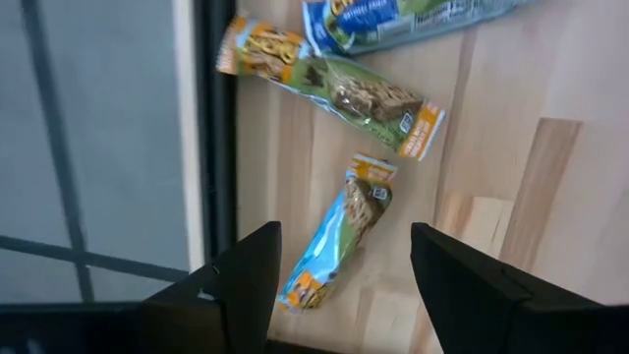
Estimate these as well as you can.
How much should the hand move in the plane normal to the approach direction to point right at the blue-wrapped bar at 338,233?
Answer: 0.3 cm right; 4.4 cm down
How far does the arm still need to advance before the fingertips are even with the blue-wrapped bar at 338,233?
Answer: About 7.9 cm
